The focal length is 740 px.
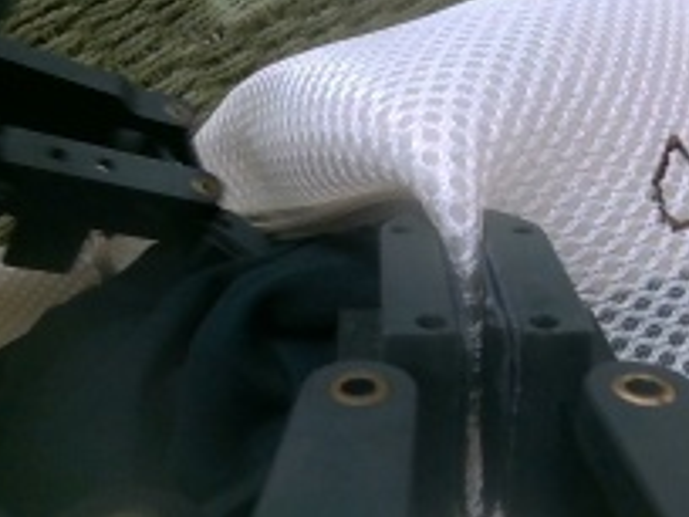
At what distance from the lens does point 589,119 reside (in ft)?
0.523

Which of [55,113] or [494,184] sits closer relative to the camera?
[494,184]

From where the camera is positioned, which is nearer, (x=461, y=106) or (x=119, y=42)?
(x=461, y=106)

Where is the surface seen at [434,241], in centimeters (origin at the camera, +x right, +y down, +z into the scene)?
(1.3, -0.2, 10.2)

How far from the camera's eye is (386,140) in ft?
0.414

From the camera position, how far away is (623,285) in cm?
15.0

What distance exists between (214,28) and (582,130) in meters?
0.186

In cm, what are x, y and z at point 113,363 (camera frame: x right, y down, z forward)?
(-4.3, 2.0, 14.2)

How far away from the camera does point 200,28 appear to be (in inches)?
11.62

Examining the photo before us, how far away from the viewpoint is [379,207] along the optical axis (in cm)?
14.1

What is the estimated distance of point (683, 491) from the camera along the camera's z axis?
0.187 ft

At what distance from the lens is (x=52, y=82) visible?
17.3 cm

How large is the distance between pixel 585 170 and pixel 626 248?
0.019m

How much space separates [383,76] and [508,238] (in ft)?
0.179

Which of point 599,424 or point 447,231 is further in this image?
point 447,231

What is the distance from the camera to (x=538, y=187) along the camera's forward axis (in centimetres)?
15.0

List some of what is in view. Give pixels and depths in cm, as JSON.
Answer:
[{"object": "taut ridge", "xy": [471, 140], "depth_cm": 13.0}]

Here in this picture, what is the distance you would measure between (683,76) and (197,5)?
0.633 ft
